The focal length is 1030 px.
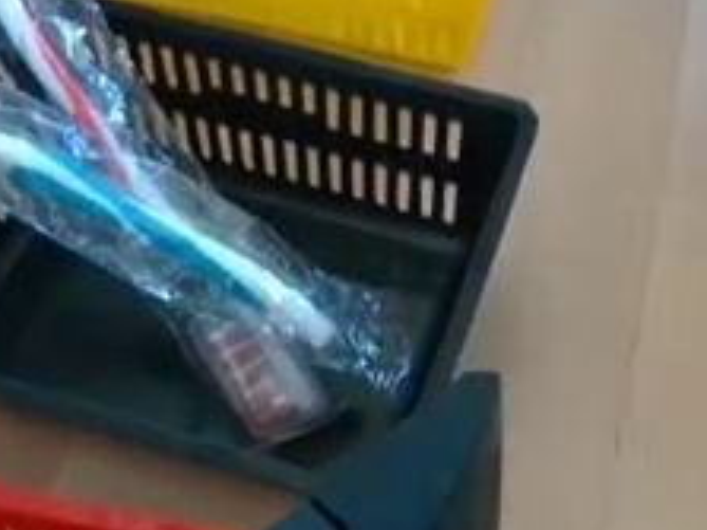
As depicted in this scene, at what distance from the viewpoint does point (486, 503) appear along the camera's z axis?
91mm

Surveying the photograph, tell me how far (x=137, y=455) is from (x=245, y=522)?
0.034 m

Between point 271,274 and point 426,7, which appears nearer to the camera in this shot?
point 271,274

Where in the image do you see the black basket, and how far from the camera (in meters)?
(420, 179), 0.287 meters

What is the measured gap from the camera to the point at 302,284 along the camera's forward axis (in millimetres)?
259

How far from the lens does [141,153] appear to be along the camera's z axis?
27.2cm

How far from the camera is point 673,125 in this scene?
12.55 inches

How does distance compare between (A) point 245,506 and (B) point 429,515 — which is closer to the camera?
(B) point 429,515

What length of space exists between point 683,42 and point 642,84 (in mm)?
25

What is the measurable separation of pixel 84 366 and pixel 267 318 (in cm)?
6.5

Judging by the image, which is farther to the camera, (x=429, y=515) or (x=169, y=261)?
(x=169, y=261)

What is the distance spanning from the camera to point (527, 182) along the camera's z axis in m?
0.312

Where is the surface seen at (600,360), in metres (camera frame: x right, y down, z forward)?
(0.069, 0.026, 0.279)

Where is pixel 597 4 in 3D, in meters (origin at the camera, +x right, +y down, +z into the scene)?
(0.086, -0.091, 0.349)

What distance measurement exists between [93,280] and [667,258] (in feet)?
0.538

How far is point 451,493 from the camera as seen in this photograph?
0.250 ft

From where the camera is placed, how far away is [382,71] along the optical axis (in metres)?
0.270

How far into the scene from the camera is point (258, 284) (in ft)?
0.831
